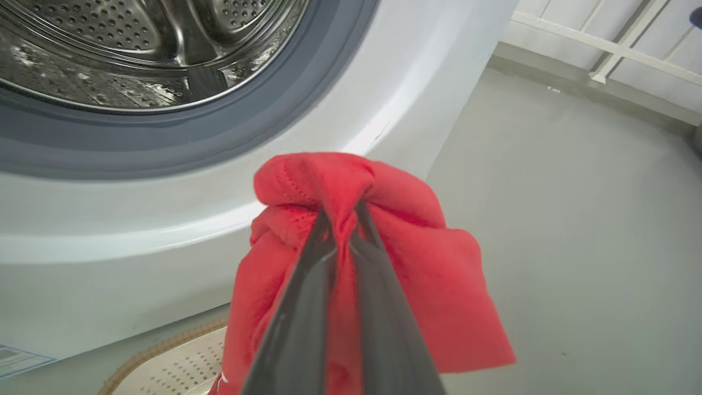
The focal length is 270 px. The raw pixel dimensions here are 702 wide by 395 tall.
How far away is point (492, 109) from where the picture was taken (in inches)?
41.48

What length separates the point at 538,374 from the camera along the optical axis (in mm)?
447

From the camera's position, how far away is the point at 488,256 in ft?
1.923

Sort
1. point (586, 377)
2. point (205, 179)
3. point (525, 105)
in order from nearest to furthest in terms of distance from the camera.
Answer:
point (205, 179)
point (586, 377)
point (525, 105)

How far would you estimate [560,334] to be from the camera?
49.6 cm

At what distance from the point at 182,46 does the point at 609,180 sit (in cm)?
123.3

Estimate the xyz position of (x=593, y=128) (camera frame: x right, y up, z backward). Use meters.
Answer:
(0.997, 0.252, -1.065)

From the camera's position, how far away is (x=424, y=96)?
266 millimetres

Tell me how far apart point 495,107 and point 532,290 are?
0.772m

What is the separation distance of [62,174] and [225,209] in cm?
13.2

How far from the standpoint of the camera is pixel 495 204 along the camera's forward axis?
0.707m

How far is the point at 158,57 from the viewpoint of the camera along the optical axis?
498 mm

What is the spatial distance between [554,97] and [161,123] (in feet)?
5.002

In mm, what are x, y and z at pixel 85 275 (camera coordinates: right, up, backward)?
(-254, -82, -252)

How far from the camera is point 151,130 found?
24.7 cm

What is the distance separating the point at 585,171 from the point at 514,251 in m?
0.510

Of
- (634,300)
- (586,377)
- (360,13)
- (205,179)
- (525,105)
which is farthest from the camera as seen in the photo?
(525,105)

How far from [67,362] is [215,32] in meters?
0.590

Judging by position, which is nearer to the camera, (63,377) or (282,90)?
(282,90)

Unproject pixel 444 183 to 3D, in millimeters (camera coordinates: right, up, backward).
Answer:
(260, 18, -734)

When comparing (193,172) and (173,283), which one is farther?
(173,283)

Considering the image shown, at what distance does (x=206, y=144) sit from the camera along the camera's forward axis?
0.230 meters
